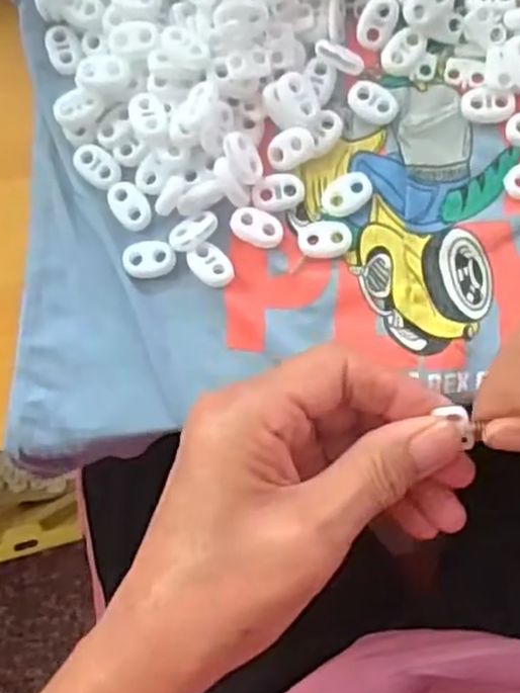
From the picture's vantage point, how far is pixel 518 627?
1.568 ft

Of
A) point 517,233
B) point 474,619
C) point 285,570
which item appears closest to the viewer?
point 285,570

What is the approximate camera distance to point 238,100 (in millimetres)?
320

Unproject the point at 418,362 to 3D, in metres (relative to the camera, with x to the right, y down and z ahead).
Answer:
(0.066, 0.007, 0.311)

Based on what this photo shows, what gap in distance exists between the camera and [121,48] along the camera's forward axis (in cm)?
31.7

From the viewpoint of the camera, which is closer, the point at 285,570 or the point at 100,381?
the point at 285,570

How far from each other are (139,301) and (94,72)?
0.323 feet

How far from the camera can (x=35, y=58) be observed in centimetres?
33.6

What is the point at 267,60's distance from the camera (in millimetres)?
317

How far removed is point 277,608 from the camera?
22.5cm

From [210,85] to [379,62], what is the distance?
7.5 centimetres

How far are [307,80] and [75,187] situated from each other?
11.1 cm

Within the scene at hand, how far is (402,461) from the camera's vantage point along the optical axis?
0.242 meters

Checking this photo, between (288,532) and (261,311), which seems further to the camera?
(261,311)

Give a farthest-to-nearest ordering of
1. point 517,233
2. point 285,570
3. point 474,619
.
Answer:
point 474,619 → point 517,233 → point 285,570

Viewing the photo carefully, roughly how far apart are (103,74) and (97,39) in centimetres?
2.6

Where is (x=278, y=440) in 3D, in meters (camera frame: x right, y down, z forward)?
(0.006, 0.029, 0.234)

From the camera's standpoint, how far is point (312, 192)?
12.77 inches

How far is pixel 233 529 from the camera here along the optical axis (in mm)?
225

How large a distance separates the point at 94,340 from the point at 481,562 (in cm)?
30.6

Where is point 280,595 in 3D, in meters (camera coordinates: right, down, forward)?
(0.006, 0.073, 0.222)

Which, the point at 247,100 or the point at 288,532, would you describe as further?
the point at 247,100

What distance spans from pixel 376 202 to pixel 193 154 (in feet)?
0.267
